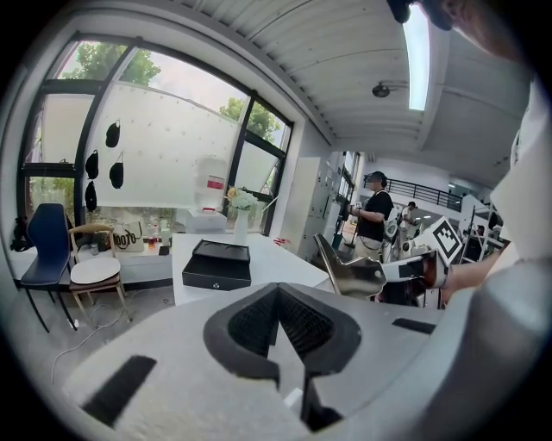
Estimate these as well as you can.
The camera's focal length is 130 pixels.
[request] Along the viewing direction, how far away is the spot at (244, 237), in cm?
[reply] 86.1 cm
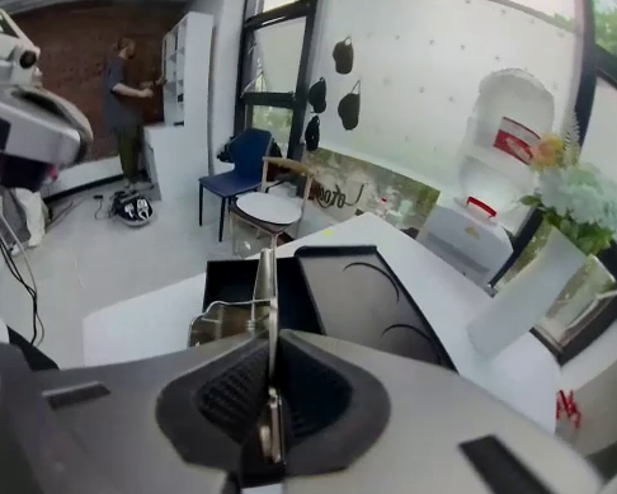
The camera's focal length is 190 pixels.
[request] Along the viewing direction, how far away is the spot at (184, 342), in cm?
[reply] 19.4 cm
